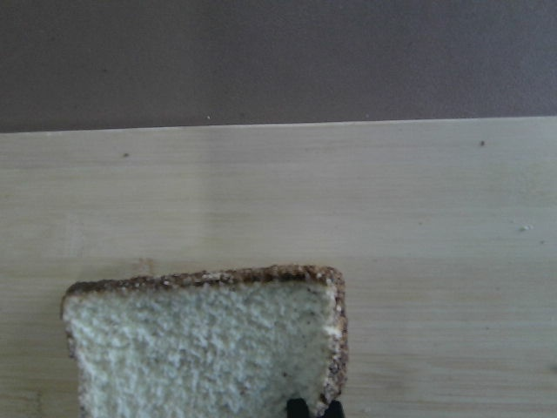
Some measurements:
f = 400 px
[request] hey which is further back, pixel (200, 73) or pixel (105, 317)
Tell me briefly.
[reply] pixel (200, 73)
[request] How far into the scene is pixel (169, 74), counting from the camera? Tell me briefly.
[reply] The depth is 7.2 inches.
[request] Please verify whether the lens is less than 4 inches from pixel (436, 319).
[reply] no
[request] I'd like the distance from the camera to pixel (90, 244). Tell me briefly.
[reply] Roughly 6.7 inches from the viewpoint.
